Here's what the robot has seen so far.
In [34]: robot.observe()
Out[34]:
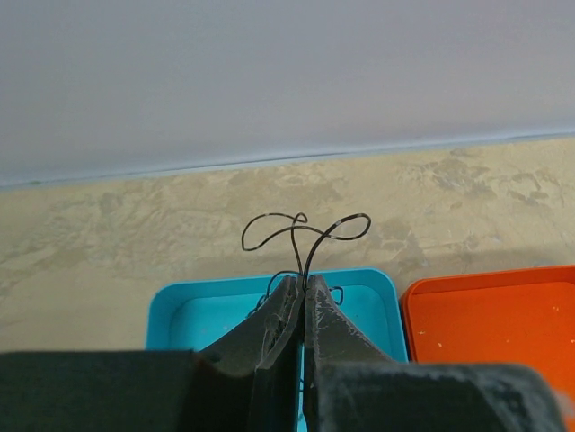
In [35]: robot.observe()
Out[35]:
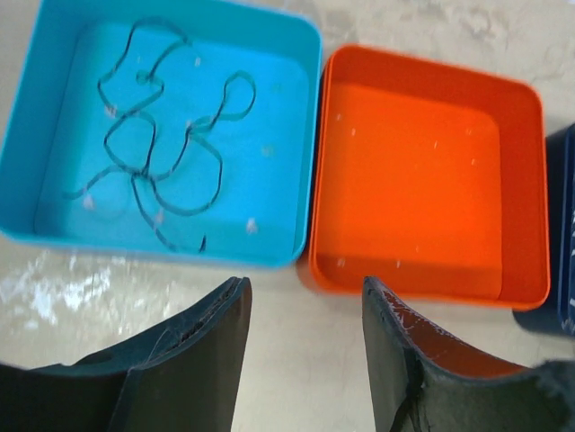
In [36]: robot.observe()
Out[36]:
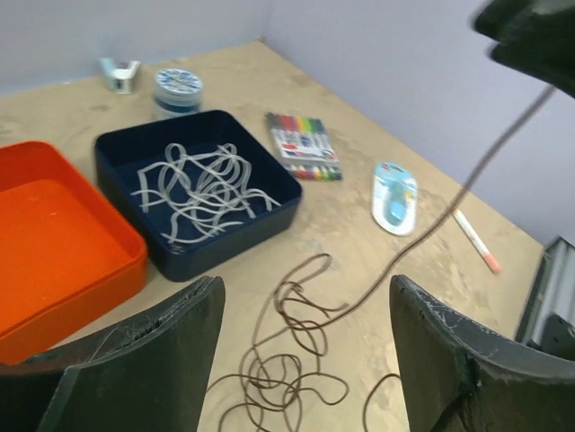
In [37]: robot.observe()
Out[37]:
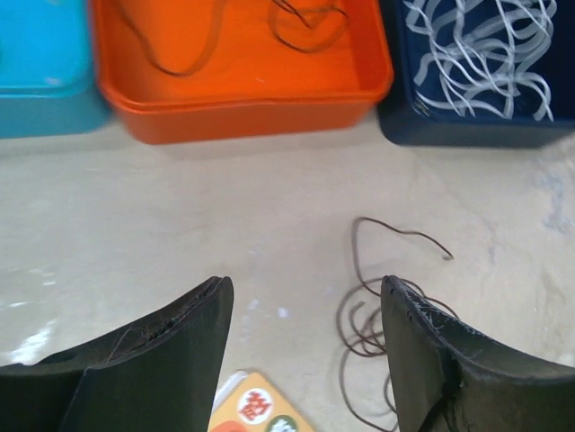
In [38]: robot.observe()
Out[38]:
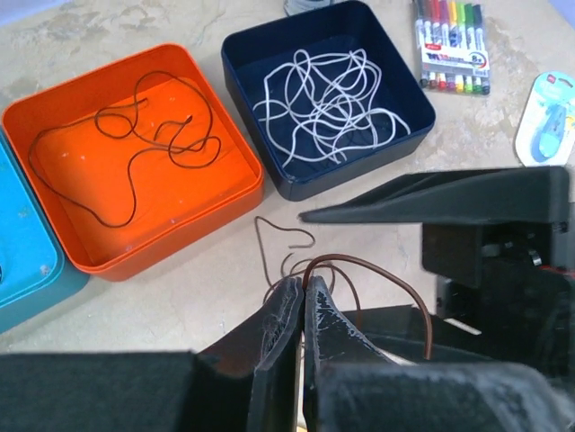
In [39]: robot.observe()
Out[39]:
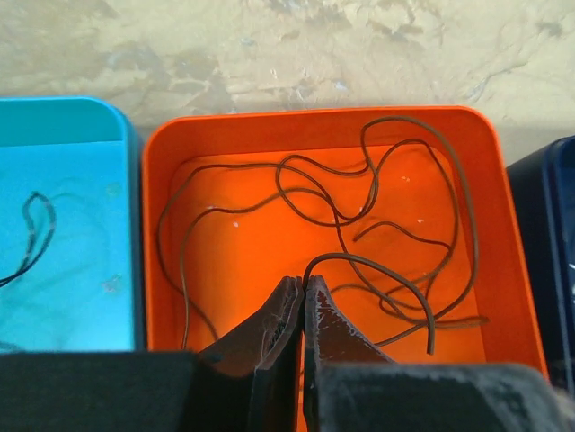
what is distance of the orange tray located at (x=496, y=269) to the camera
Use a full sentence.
The range from the camera to the orange tray located at (x=496, y=269) is 20.8 cm.
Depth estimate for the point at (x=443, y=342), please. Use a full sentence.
Along the camera's viewing axis, the point at (x=443, y=342) is 22.8 cm out.
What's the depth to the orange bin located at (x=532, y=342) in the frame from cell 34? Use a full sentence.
The orange bin located at (x=532, y=342) in the frame from cell 34 appears at a camera distance of 30.9 cm.
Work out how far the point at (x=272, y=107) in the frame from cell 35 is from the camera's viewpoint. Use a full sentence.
Along the camera's viewing axis, the point at (x=272, y=107) in the frame from cell 35 is 32.5 cm out.
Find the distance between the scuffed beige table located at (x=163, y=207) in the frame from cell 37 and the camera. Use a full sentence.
The estimated depth of the scuffed beige table located at (x=163, y=207) in the frame from cell 37 from the camera is 27.7 cm.
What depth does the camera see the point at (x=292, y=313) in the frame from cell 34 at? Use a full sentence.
The z-distance from the camera to the point at (x=292, y=313) in the frame from cell 34 is 10.1 cm.
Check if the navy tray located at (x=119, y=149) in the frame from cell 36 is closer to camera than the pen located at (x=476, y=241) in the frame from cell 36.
Yes
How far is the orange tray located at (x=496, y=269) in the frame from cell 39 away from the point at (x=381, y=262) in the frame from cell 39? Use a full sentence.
From the orange tray located at (x=496, y=269) in the frame from cell 39 to the point at (x=381, y=262) in the frame from cell 39 it is 6.7 cm.
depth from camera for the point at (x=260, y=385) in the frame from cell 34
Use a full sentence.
Looking through the camera, the point at (x=260, y=385) in the frame from cell 34 is about 4.7 cm away.
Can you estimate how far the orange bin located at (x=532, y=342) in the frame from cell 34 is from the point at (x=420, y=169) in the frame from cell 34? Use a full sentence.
Measured point to point, the point at (x=420, y=169) in the frame from cell 34 and the orange bin located at (x=532, y=342) in the frame from cell 34 are 19.0 cm apart.
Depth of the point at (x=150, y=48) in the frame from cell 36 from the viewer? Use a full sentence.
The camera is separated from the point at (x=150, y=48) in the frame from cell 36 by 66.5 cm.
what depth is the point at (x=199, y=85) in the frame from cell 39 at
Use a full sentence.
Relative to the camera, the point at (x=199, y=85) in the frame from cell 39 sits at a depth of 25.7 cm.
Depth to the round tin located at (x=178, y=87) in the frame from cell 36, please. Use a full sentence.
From the look of it, the round tin located at (x=178, y=87) in the frame from cell 36 is 52.8 cm from the camera.
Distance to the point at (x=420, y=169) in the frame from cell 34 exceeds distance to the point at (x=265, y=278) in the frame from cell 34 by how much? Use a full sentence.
Along the optical axis, the point at (x=420, y=169) in the frame from cell 34 is offset behind the point at (x=265, y=278) in the frame from cell 34 by 7.2 cm.
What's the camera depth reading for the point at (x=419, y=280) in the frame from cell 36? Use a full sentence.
Looking through the camera, the point at (x=419, y=280) in the frame from cell 36 is about 51.1 cm away.
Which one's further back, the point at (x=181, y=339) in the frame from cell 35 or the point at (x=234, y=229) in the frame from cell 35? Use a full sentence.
As for the point at (x=181, y=339) in the frame from cell 35 and the point at (x=234, y=229) in the frame from cell 35, the farther away is the point at (x=234, y=229) in the frame from cell 35.
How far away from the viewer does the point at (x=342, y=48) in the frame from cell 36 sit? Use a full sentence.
The point at (x=342, y=48) in the frame from cell 36 is at a depth of 76.1 cm.
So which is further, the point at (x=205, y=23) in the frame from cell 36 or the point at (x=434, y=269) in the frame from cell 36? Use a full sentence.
Depth comparison of the point at (x=205, y=23) in the frame from cell 36 and the point at (x=434, y=269) in the frame from cell 36: the farther is the point at (x=205, y=23) in the frame from cell 36.
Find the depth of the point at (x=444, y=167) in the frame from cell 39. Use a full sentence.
The distance from the camera to the point at (x=444, y=167) in the frame from cell 39 is 25.2 cm.
